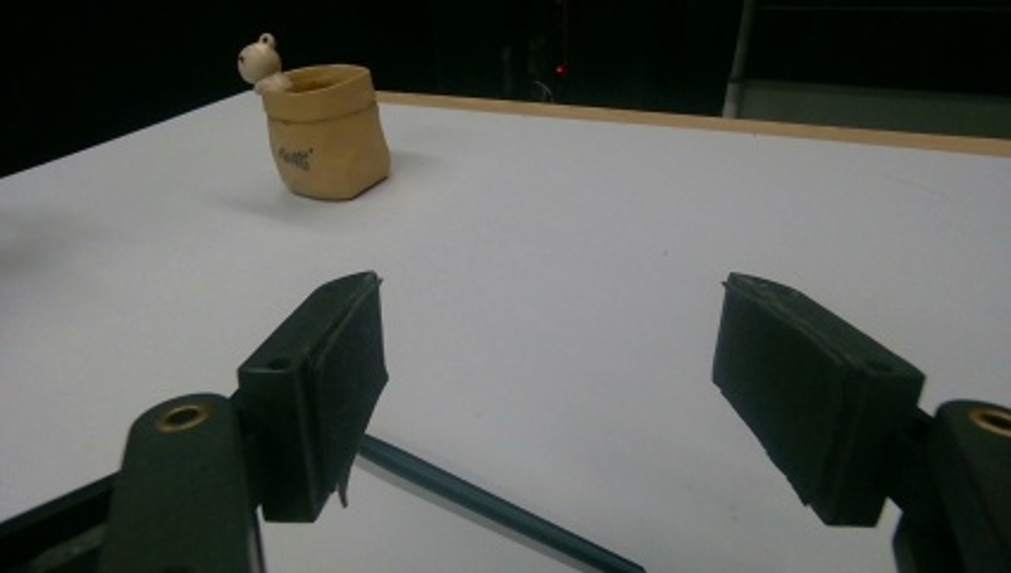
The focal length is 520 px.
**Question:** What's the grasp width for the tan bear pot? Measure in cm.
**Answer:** Looks like 7.3cm.

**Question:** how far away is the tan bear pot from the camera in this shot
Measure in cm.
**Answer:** 34.1cm from the camera.

